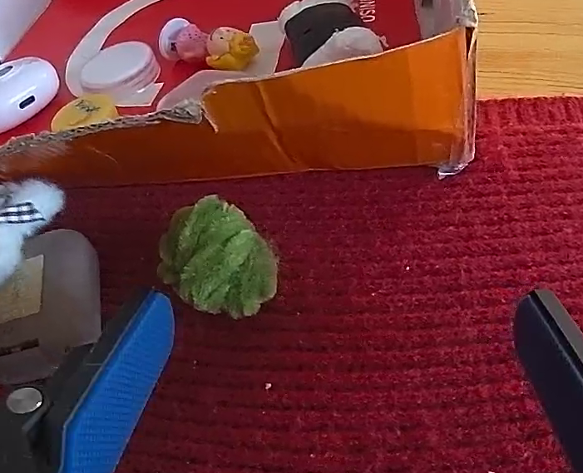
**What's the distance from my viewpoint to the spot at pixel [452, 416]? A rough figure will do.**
12 centimeters

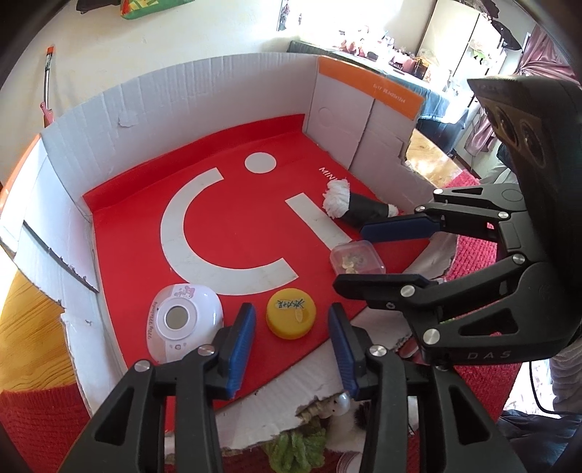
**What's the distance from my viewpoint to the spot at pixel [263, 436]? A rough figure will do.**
7 centimeters

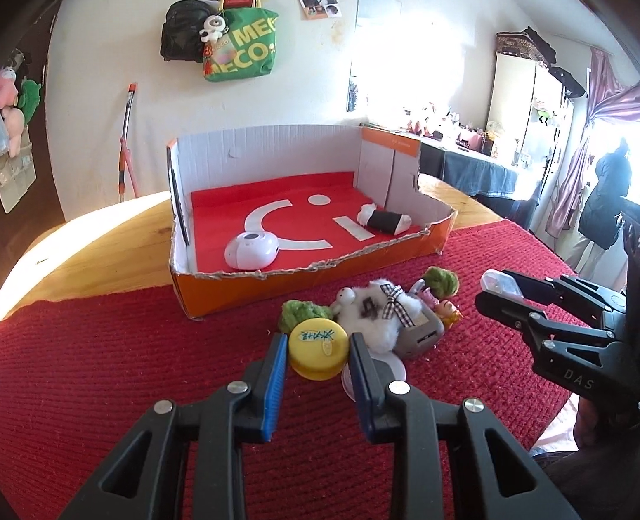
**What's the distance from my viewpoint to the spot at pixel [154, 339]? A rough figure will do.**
15 centimeters

